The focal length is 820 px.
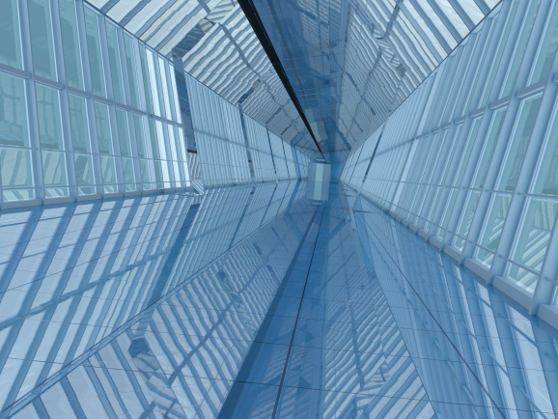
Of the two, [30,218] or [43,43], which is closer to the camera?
[30,218]

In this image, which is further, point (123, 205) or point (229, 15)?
point (123, 205)

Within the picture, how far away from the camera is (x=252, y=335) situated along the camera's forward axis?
5540 millimetres

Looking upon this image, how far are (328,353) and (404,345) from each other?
0.67m

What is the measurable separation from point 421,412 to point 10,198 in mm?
29002

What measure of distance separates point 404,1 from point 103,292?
378 inches

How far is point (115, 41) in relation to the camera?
38.9 meters

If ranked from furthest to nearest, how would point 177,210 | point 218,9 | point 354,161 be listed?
1. point 354,161
2. point 177,210
3. point 218,9

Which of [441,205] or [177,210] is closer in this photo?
[441,205]

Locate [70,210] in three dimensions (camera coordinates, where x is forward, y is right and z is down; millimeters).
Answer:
(14923, -3500, -27)

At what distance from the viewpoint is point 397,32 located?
18.1 m

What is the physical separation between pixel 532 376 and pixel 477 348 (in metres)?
0.70

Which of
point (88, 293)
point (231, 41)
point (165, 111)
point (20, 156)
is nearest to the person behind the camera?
point (88, 293)

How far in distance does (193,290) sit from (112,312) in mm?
1329

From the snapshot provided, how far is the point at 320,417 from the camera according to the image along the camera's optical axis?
3.92m

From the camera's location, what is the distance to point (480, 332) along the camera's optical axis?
636cm

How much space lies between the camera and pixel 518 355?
222 inches

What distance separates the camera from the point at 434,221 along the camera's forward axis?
15418mm

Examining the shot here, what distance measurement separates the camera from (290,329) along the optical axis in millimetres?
5836

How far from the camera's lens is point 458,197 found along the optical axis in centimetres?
1336

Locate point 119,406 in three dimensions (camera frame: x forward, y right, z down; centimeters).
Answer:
(382, -63, 73)

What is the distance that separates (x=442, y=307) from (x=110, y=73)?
15939mm

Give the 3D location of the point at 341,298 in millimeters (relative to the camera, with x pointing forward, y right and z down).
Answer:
(7412, 517, 680)
